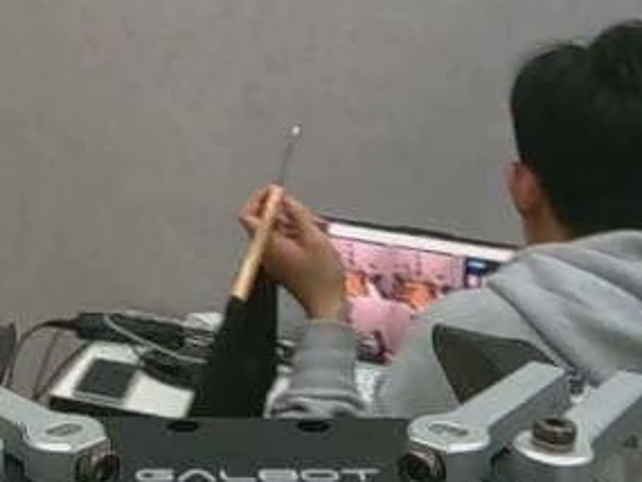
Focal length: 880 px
<question>How far into the scene is the point at (566, 84), counting from the camera? Use meters. Return JSON.</question>
<answer>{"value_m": 0.75}</answer>
<question>What's the range from the camera to the point at (190, 14)? Use meters. Return JSON.</question>
<answer>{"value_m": 1.53}</answer>
<question>Checking: how far is the point at (474, 3) from my camera right now? Use meters. Return JSON.</question>
<answer>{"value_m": 1.54}</answer>
<question>Compute the depth of the point at (174, 134) in camera coordinates. Use meters. Return JSON.</question>
<answer>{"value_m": 1.57}</answer>
<question>Find the depth of the point at (167, 269). Use meters. Return JSON.</question>
<answer>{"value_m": 1.61}</answer>
